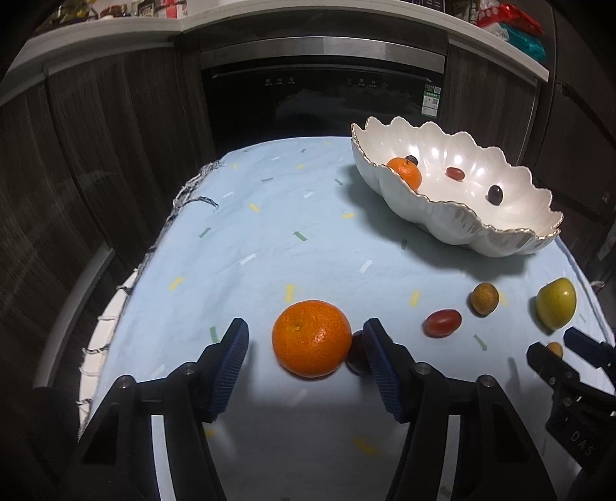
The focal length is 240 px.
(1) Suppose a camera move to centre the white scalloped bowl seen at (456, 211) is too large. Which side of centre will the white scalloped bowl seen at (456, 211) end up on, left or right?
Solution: Left.
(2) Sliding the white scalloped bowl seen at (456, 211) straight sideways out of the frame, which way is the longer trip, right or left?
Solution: Left.
